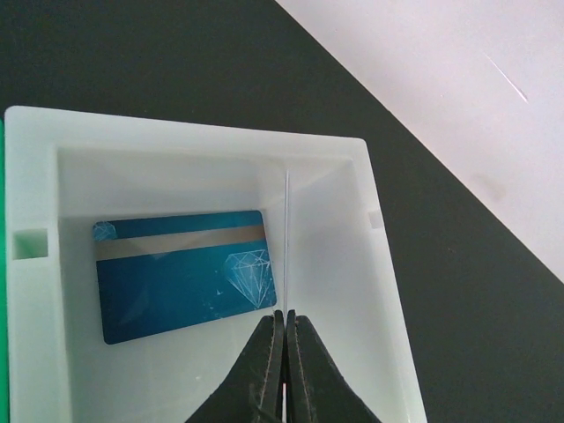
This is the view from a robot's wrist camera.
the white bin seen at column 177, row 132 z-depth:
10.5 cm
the blue credit card seen at column 181, row 274 z distance from camera:
16.8 cm
pixel column 389, row 91 camera range:
29.0 cm
camera depth of pixel column 419, row 149:
30.2 cm
